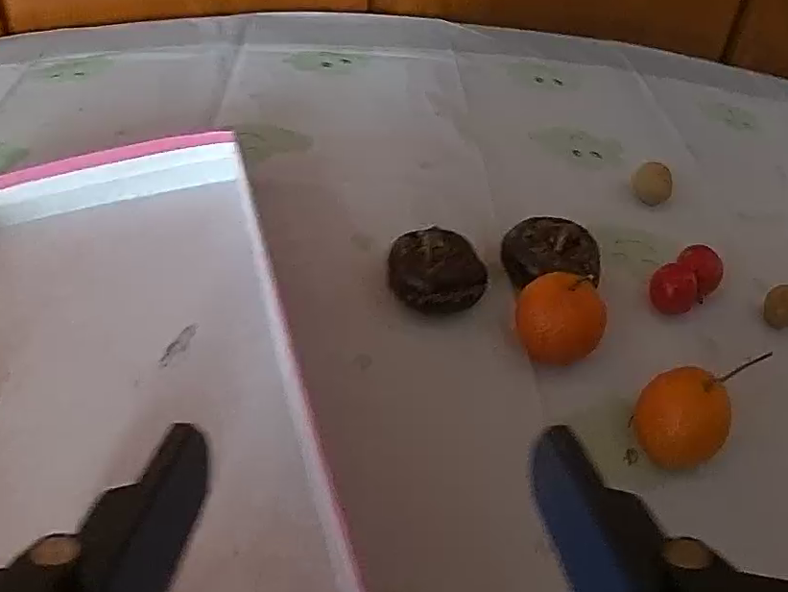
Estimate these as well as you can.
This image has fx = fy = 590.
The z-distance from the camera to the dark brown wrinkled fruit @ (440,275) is 25.2 cm.
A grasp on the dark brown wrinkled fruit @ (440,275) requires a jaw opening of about 4.4 cm.
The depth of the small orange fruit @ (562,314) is 23.0 cm.
